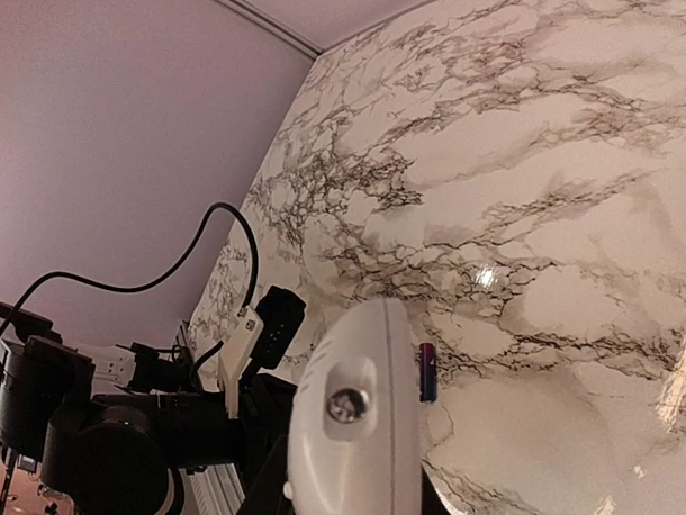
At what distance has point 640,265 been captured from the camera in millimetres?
174

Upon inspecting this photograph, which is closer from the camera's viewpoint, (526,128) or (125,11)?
(526,128)

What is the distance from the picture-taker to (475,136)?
32.0 centimetres

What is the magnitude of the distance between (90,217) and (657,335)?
0.909m

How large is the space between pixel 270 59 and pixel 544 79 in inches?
29.15

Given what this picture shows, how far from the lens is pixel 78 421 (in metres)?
0.164

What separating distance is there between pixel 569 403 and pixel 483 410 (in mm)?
59

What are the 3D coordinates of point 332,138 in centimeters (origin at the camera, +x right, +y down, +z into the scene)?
(-1.5, -17.8, 56.3)

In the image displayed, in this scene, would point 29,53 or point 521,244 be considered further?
point 29,53

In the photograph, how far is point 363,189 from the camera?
1.441ft

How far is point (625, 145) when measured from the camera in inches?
7.85

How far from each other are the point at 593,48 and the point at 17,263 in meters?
1.019

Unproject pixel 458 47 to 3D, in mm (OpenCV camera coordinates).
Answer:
(134, -240, 388)

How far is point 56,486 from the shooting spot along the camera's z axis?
5.25 inches

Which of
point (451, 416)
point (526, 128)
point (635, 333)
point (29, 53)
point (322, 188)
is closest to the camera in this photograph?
point (635, 333)

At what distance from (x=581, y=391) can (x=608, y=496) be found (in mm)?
61

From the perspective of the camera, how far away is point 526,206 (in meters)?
0.254

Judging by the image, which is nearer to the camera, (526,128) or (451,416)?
(451,416)

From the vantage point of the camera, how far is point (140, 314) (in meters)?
0.804

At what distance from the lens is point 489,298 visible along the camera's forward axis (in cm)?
25.3

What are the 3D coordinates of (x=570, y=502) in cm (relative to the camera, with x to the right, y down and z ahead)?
(12.3, 13.0, 15.4)

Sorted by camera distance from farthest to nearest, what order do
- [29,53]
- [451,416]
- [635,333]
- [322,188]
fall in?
1. [29,53]
2. [322,188]
3. [451,416]
4. [635,333]

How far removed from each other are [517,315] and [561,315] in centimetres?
3.1
